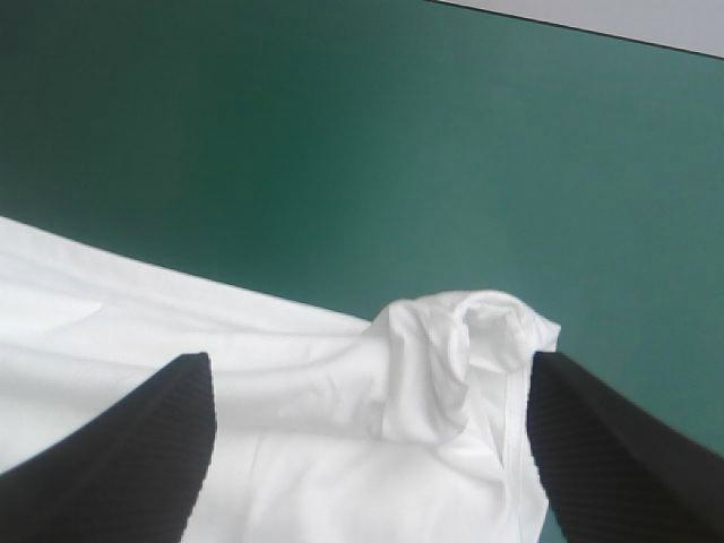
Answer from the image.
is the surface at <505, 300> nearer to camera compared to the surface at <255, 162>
yes
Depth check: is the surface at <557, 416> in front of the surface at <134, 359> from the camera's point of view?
yes
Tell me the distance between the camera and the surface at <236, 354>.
31.7 cm
